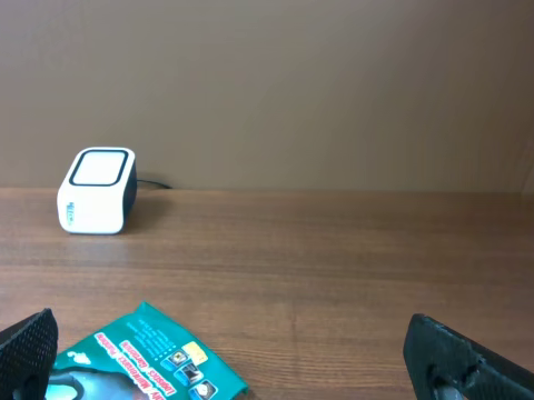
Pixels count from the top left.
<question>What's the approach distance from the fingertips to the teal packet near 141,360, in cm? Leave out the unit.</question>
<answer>13.2</answer>
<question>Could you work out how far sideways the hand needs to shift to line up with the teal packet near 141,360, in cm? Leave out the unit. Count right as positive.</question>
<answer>-7.1</answer>
